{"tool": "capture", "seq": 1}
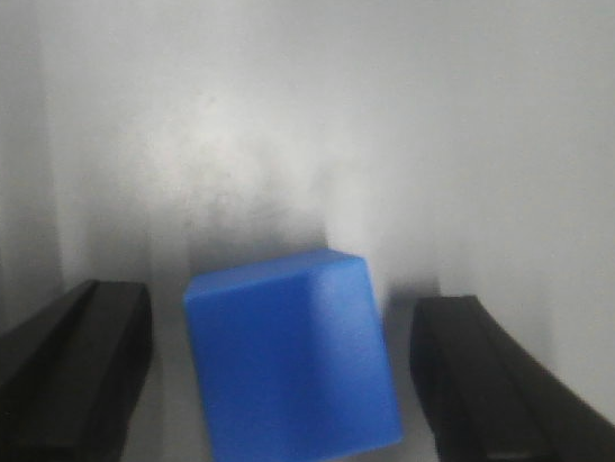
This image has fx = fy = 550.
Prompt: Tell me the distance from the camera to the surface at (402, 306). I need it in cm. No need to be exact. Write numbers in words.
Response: Fourteen centimetres.

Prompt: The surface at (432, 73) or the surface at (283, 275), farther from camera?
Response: The surface at (432, 73).

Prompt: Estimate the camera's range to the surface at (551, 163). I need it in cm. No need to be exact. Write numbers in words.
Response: Fourteen centimetres.

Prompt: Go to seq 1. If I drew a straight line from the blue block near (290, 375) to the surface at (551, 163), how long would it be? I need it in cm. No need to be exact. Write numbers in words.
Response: Nine centimetres.

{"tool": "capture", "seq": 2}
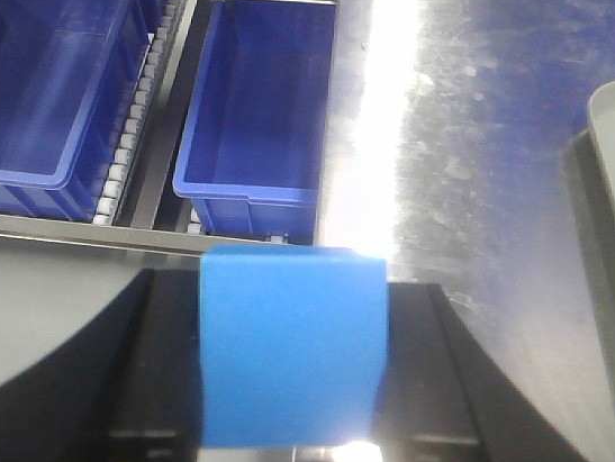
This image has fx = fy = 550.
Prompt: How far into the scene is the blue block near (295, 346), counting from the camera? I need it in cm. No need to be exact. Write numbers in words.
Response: Ten centimetres.

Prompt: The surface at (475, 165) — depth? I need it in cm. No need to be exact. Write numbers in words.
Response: Thirty-one centimetres.

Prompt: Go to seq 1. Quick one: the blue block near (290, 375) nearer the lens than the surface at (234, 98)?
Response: Yes.

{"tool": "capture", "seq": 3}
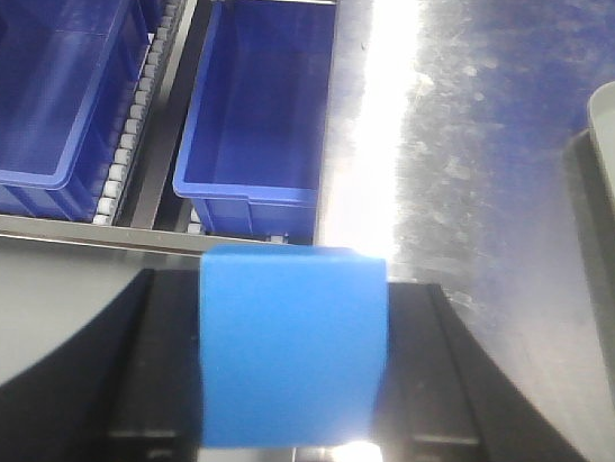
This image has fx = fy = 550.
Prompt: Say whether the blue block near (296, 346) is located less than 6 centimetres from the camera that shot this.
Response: No.

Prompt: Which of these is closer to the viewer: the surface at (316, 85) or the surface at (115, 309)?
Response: The surface at (115, 309).

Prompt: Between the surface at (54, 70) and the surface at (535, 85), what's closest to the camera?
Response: The surface at (535, 85).

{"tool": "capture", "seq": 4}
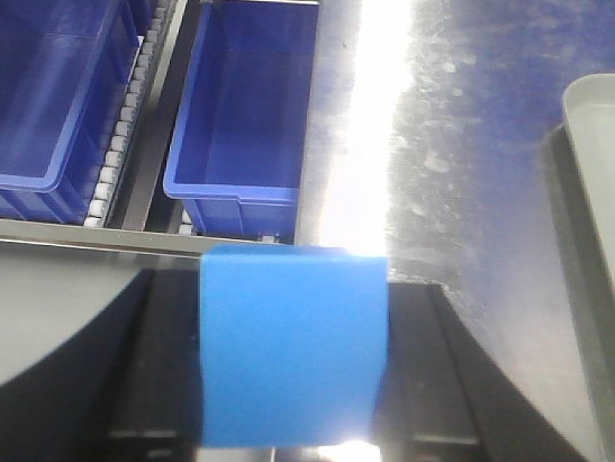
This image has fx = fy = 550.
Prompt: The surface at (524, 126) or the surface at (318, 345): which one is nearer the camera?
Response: The surface at (318, 345).

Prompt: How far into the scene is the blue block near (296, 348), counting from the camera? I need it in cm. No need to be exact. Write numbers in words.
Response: Ten centimetres.

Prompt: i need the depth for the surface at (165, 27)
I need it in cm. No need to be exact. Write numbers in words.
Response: One hundred eight centimetres.

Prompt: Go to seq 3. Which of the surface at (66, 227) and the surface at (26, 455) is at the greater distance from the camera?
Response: The surface at (66, 227).

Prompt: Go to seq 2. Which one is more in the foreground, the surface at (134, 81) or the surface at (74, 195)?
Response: The surface at (74, 195).

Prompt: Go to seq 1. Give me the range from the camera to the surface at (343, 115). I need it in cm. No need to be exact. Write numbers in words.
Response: Fourteen centimetres.

